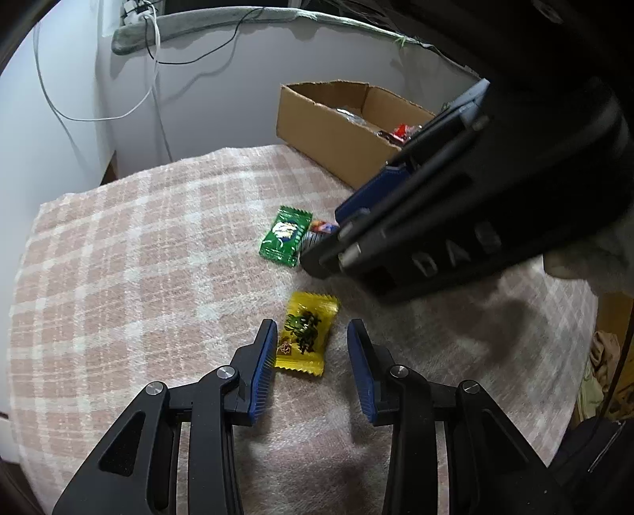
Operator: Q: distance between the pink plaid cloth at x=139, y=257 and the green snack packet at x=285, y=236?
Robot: ~105 millimetres
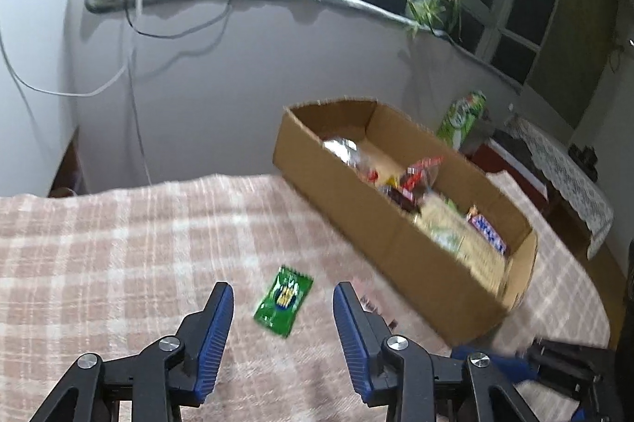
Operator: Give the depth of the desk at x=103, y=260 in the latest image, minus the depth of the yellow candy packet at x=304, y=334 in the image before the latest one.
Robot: 52 millimetres
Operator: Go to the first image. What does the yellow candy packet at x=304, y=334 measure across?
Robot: ~25 millimetres
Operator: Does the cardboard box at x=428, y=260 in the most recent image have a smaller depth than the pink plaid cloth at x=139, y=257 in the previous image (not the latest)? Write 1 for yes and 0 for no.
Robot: 0
